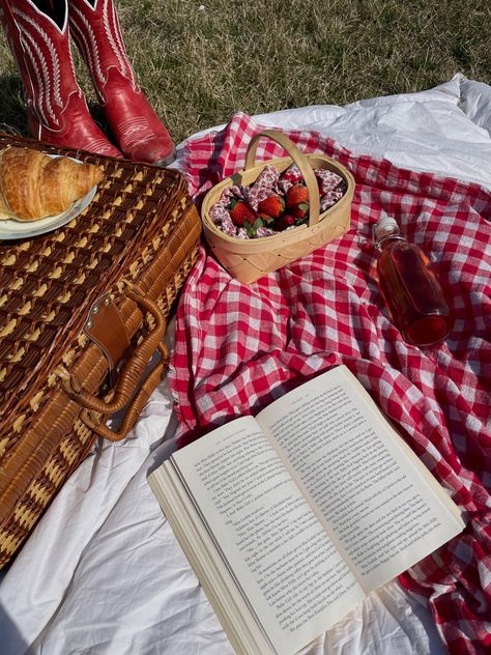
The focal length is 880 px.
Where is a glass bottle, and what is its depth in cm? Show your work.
Pixel: (410, 287)
Opposite edges: (381, 219), (434, 343)
Size in pixels = √((434 - 381)² + (343 - 219)²) = 135 px
Real size ≈ 15.9 cm
Distance from the camera = focal length · real size / size in pixels = 880 · 15.9 / 135 = 103.6 cm
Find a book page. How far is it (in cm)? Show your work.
Pixel: (362, 476)
Opposite edges: (297, 389), (420, 559)
Size in pixels = √((420 - 297)² + (559 - 389)²) = 210 px
Real size ≈ 21.7 cm
Distance from the camera = focal length · real size / size in pixels = 880 · 21.7 / 210 = 90.9 cm
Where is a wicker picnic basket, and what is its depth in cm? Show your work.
Pixel: (286, 240)
Opposite edges: (222, 263), (340, 164)
Size in pixels = √((340 - 222)² + (263 - 164)²) = 154 px
Real size ≈ 18.5 cm
Distance from the camera = focal length · real size / size in pixels = 880 · 18.5 / 154 = 105.7 cm
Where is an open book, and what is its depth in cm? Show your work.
Pixel: (301, 512)
Opposite edges: (196, 568), (413, 456)
Size in pixels = √((413 - 196)² + (568 - 456)²) = 244 px
Real size ≈ 24.9 cm
Distance from the camera = focal length · real size / size in pixels = 880 · 24.9 / 244 = 89.8 cm
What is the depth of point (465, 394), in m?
0.98
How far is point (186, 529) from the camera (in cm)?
90.3
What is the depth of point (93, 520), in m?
0.94
